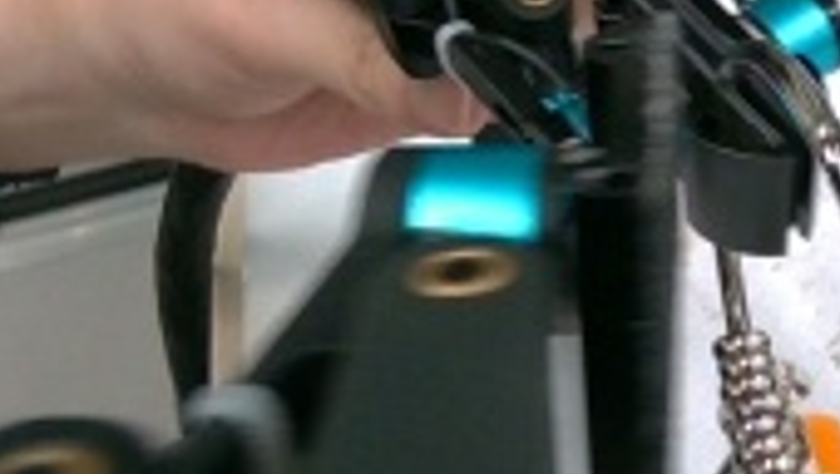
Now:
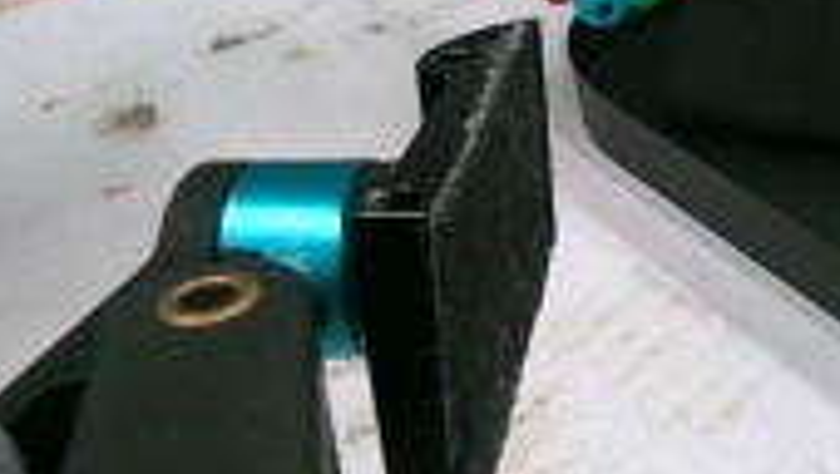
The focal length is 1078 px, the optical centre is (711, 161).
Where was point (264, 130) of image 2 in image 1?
hidden
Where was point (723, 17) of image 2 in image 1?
out of view
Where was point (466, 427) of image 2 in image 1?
on the gripper
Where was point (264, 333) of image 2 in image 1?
on the gripper
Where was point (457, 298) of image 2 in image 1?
on the gripper
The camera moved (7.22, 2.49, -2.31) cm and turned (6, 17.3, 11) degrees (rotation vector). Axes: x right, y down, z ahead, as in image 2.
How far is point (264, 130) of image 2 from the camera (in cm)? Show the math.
In image 1: hidden, so can't triangulate
Depth ≈ 44.6 cm
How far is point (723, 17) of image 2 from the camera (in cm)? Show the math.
In image 1: out of view, so can't triangulate
Depth ≈ 39.5 cm
